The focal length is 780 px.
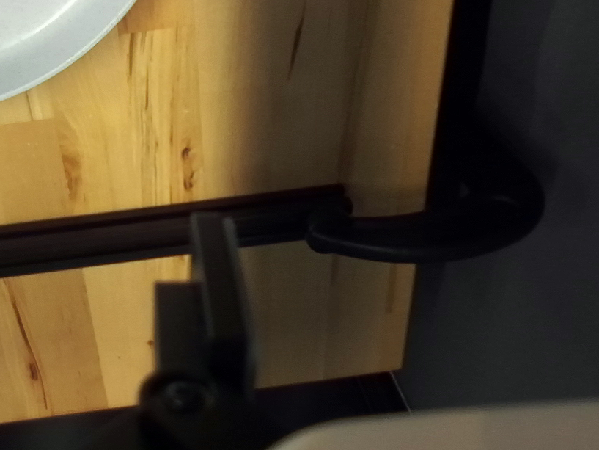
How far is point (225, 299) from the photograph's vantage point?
11.6 centimetres

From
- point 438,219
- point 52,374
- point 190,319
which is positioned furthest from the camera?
point 52,374

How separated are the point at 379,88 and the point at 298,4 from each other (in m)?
0.063

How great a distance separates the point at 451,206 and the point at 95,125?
0.615 feet

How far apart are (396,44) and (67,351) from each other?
0.821 ft

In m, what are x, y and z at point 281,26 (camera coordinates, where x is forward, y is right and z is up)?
(0.367, -0.009, 0.091)

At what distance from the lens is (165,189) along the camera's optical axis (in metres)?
0.400

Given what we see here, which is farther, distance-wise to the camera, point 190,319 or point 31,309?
point 31,309

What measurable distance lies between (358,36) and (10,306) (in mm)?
234

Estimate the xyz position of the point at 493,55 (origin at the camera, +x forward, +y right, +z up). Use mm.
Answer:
(509, 113, 101)

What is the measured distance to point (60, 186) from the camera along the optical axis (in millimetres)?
382

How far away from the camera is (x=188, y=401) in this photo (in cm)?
10.1

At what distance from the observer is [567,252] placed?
1.543 ft

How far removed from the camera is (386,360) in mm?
516

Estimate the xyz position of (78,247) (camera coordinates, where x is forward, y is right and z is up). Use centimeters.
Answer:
(39.1, -11.3, -1.1)

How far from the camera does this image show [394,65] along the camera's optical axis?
15.53 inches

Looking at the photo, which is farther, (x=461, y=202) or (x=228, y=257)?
(x=461, y=202)

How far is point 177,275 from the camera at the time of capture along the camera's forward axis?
436mm

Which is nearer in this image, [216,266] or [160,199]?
[216,266]

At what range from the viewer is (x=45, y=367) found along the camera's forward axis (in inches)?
17.83

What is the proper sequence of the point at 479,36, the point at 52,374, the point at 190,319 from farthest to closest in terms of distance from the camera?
the point at 479,36, the point at 52,374, the point at 190,319

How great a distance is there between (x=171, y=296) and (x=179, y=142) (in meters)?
0.266
